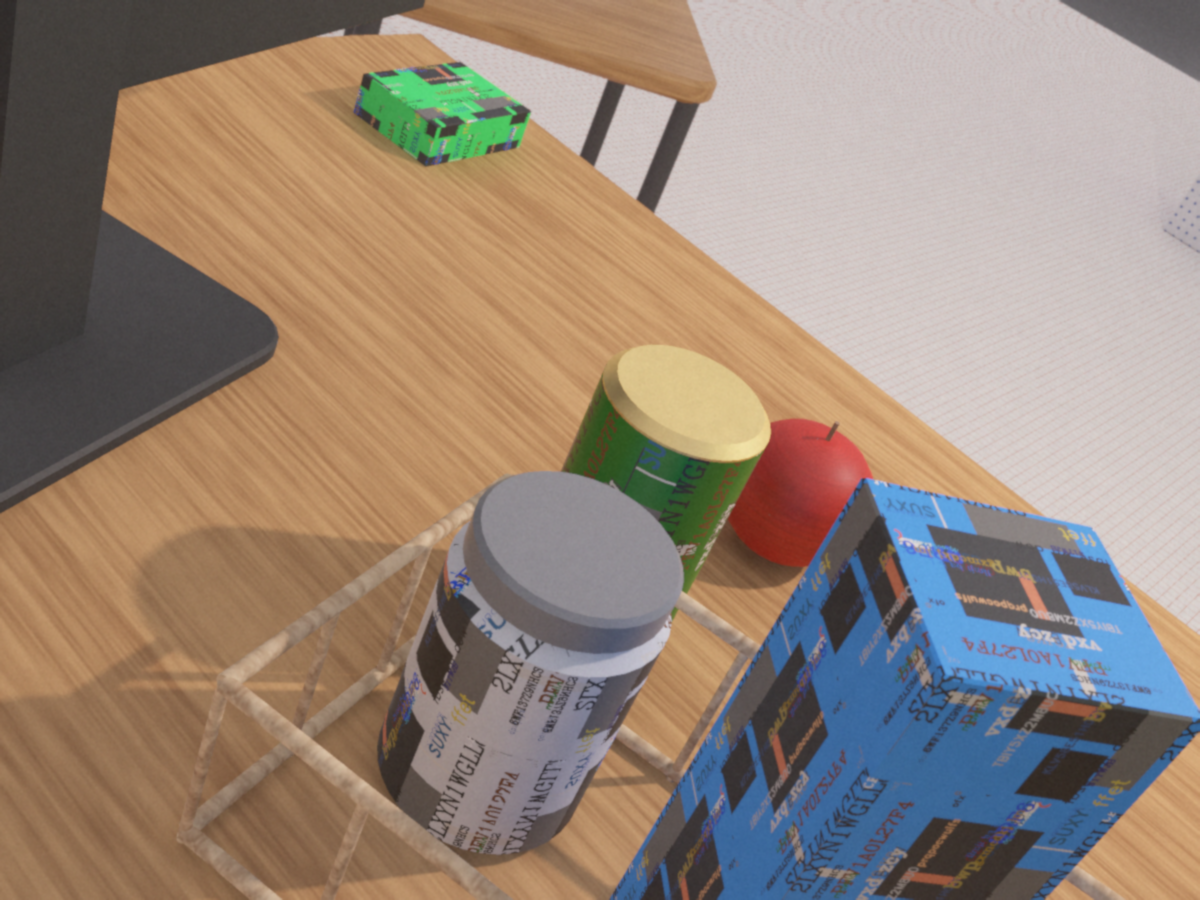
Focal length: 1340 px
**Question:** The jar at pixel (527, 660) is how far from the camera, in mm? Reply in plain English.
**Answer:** Close to 395 mm.

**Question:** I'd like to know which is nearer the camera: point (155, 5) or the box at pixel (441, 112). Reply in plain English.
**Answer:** Point (155, 5) is closest.

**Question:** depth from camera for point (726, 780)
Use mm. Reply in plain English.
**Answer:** About 379 mm from the camera.

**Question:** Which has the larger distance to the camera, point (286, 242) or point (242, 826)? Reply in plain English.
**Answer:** Point (286, 242), I'd say.

